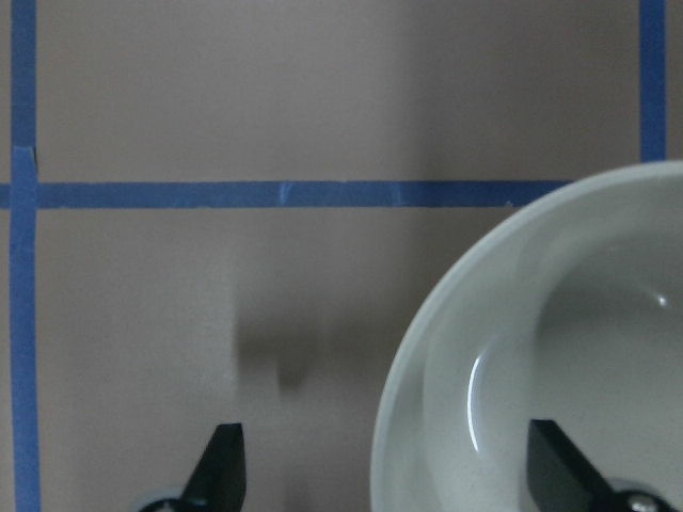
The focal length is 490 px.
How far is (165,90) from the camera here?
183 millimetres

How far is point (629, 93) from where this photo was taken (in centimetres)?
18.2

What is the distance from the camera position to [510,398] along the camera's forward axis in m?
0.183

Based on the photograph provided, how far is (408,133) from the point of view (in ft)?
0.601

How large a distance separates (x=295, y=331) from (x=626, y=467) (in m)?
0.132

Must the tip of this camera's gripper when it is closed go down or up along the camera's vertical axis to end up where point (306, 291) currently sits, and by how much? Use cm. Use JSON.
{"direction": "up", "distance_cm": 4.5}

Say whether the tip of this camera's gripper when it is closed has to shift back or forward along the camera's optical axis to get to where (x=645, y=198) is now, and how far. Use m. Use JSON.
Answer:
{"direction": "back", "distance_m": 0.028}

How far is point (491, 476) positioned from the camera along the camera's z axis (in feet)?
0.606

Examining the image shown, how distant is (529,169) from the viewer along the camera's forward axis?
18.3 centimetres

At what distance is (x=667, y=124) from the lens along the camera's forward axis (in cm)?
18.2

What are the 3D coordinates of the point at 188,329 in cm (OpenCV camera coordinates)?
(-5.9, 2.7, 18.6)

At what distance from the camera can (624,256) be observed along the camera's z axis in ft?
0.555

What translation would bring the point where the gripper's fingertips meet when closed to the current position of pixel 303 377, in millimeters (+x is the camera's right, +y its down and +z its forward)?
(-28, -13, 26)

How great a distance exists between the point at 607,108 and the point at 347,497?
0.175 meters

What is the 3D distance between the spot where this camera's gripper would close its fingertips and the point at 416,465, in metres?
0.023

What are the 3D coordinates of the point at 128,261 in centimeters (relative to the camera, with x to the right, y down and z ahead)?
(-8.1, 0.1, 18.5)

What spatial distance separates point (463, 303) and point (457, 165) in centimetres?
5.3

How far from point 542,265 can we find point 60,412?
18.4cm

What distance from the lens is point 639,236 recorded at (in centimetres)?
15.9

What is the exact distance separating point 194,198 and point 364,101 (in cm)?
7.3

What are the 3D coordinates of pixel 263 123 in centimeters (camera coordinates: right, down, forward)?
(-3.0, -5.0, 18.4)

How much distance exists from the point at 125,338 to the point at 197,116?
0.087 metres
